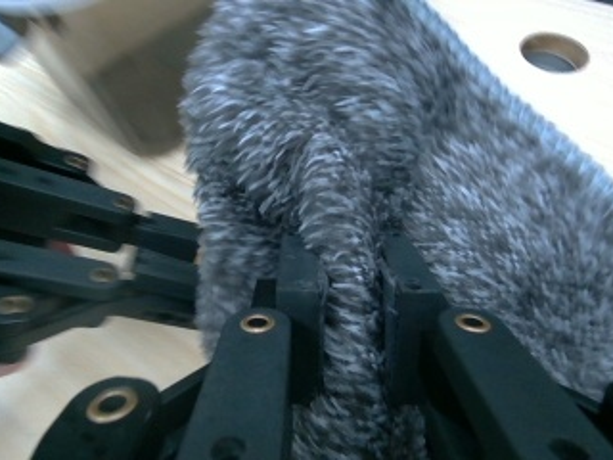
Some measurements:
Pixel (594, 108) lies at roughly 29.1 cm from the camera.
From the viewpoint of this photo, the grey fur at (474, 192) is 12.4 cm away.
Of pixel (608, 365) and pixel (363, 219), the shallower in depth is pixel (363, 219).
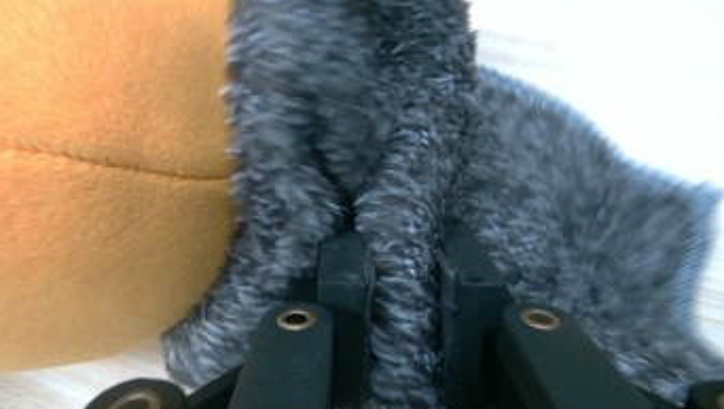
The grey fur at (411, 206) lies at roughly 8.3 cm from the camera.
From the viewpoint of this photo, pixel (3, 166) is 9.0 cm away.
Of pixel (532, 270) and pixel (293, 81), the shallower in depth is pixel (293, 81).
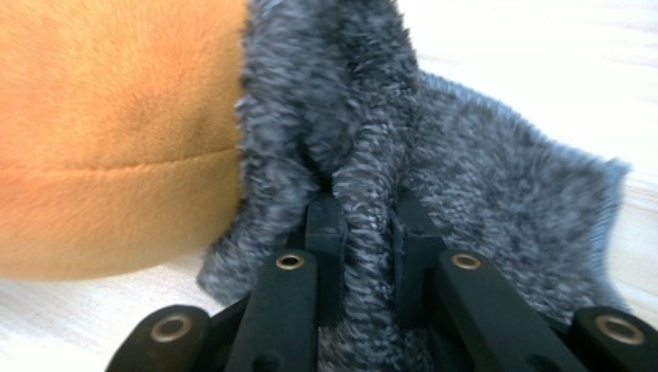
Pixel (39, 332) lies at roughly 14.2 cm from the camera.
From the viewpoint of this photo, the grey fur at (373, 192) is 8.6 cm away.
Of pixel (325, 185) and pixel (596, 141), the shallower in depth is pixel (325, 185).
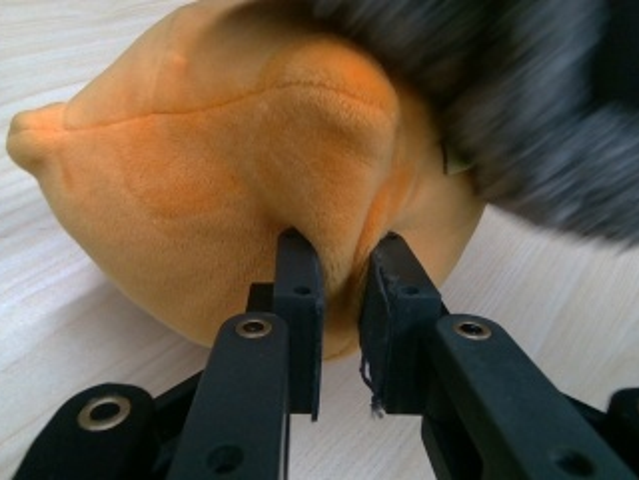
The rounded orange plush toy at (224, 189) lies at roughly 9.6 cm from the camera.
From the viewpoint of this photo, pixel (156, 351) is 15.9 cm away.
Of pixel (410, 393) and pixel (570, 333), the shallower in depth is pixel (410, 393).
